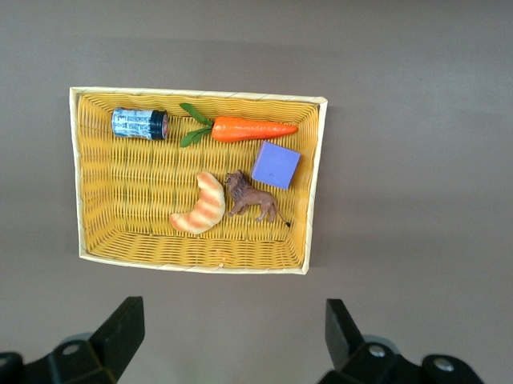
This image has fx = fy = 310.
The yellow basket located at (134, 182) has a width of 38.2 cm.
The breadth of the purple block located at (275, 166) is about 6.2 cm.
